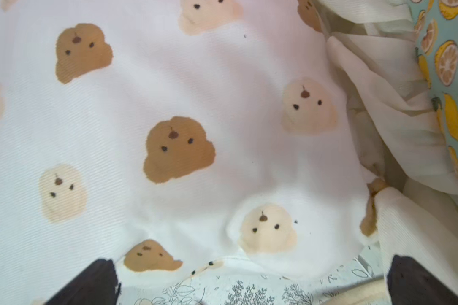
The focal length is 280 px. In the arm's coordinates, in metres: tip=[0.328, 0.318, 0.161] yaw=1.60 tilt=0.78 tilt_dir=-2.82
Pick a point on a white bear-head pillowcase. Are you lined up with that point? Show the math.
White bear-head pillowcase: at (137, 65)
Where the gripper would land, going straight down: (289, 247)
Error right in the picture ≈ -0.082 m
Error up in the picture ≈ 0.097 m
Picture right, in the arm's axes = (cos(yaw), sin(yaw)) = (cos(1.60), sin(1.60)) = (-0.029, 1.000)
Picture up, in the arm's axes = (-sin(yaw), cos(yaw)) = (-1.000, -0.029)
Move = error right × picture right + error up × picture up = -0.082 × (-0.029, 1.000) + 0.097 × (-1.000, -0.029) = (-0.095, -0.085) m
Target = tip + move = (0.328, 0.318) + (-0.095, -0.085) = (0.233, 0.233) m
Distance to move = √((-0.095)² + (-0.085)²) = 0.127 m
Lined up (within 0.02 m)? 0.127 ≥ 0.02, so no
